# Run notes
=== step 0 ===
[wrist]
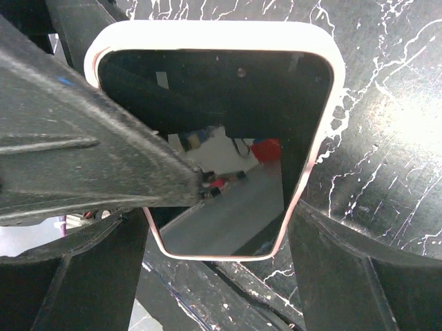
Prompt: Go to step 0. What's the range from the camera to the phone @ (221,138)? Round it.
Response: It's 4 inches away.

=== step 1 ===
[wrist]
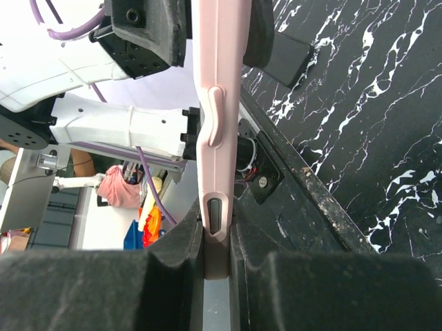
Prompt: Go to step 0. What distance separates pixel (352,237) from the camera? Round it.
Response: The depth is 4 inches.

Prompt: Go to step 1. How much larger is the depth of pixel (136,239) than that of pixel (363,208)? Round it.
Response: That's about 77 inches.

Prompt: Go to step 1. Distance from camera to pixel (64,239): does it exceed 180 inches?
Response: No.

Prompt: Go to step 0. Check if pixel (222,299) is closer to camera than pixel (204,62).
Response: No.

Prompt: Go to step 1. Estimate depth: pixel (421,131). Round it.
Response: Somewhere near 11 inches.

